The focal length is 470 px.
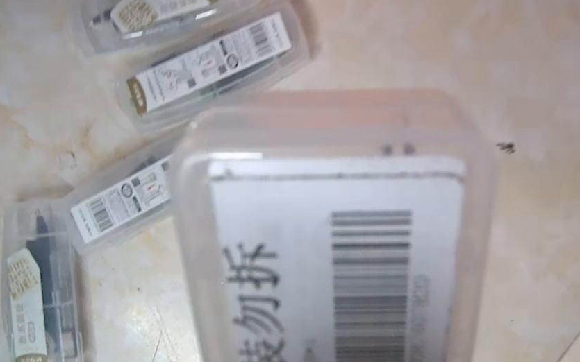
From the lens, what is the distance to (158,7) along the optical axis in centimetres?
31.4

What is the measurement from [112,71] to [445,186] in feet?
1.049

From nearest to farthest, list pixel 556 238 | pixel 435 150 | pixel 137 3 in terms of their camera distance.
pixel 435 150
pixel 556 238
pixel 137 3

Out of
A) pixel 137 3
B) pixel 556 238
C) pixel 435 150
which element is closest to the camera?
pixel 435 150

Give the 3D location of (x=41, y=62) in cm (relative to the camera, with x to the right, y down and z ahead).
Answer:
(-17.0, -7.8, 34.7)

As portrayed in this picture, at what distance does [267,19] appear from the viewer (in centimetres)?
30.3

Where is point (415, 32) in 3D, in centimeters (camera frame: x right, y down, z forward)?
(8.6, -9.4, 30.6)

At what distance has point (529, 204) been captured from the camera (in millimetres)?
292

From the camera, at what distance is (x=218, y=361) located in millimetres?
77

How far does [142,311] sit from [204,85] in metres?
0.148

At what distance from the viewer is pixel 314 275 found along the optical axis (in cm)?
6.8

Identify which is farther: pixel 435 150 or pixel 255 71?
pixel 255 71

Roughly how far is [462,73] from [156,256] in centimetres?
23.7

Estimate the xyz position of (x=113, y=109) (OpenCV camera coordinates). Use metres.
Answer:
(-0.119, -0.046, 0.338)

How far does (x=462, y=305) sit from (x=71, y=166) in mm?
326

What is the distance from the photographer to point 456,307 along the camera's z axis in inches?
2.66

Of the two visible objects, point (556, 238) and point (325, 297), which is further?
point (556, 238)

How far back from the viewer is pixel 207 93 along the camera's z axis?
1.011 feet

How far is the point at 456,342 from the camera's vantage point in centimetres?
7.0

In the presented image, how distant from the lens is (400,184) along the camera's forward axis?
61 millimetres

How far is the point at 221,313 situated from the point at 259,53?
24.9 centimetres

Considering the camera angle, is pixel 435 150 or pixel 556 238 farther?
pixel 556 238

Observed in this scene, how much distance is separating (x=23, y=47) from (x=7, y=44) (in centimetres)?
1.1
